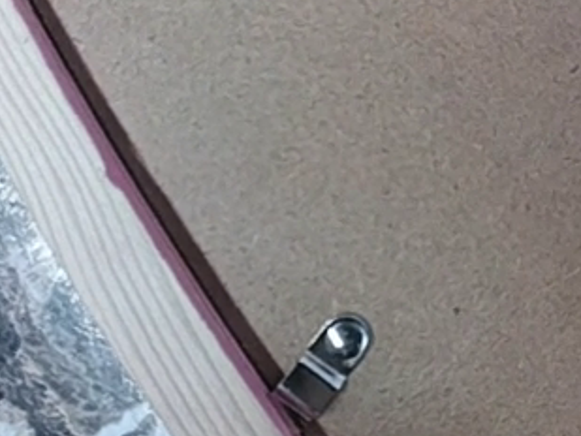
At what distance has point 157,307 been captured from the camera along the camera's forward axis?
0.325ft

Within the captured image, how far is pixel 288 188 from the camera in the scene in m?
0.10

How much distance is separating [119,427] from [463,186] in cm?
7.3

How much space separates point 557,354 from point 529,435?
0.046 ft

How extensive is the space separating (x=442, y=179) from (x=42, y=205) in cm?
6.5

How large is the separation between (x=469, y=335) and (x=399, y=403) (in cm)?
1.5

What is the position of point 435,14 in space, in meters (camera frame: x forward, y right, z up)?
(0.095, 0.022, 0.032)

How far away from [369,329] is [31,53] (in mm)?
71

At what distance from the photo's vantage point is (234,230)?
9.8cm

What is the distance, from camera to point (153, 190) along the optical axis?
9.9 centimetres

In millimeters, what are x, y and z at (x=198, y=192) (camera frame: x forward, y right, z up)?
(98, -14, 4)

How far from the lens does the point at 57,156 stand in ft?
0.33

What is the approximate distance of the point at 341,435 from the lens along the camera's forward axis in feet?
0.32

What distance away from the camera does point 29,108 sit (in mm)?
100

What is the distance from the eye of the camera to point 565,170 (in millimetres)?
94

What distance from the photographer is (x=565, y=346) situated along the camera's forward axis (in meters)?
0.09

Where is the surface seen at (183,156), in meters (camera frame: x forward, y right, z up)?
(0.099, -0.017, 0.009)
